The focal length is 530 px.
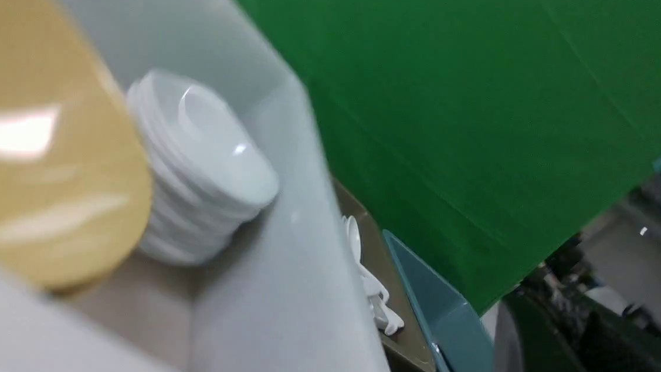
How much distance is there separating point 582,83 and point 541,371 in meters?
0.720

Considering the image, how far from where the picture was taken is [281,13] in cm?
63.3

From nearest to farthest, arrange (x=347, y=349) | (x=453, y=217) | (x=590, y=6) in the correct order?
(x=347, y=349)
(x=590, y=6)
(x=453, y=217)

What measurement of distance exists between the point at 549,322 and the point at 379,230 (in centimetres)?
64.7

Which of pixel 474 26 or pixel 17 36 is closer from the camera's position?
pixel 17 36

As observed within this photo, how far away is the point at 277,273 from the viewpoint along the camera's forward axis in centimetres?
40.4

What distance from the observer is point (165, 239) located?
40.4cm

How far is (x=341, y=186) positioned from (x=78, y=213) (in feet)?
1.536

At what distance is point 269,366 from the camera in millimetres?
348

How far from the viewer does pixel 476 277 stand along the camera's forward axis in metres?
0.879

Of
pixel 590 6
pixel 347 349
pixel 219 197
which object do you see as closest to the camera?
pixel 347 349

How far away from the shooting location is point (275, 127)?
22.53 inches

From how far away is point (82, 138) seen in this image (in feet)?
1.111

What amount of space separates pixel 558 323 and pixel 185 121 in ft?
1.304

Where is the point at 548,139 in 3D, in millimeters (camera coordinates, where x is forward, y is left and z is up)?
(756, -312, 66)

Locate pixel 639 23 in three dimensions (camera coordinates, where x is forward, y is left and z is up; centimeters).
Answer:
(67.9, -39.7, 20.9)

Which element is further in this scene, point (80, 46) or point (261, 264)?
point (261, 264)

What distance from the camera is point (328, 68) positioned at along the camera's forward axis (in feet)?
2.206

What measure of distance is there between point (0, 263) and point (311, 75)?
461 mm

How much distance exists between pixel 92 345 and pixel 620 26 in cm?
72.7

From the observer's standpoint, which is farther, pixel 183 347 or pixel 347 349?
pixel 183 347

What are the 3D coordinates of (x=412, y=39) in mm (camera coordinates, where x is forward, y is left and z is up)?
(665, -103, 183)

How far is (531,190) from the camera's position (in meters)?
0.797
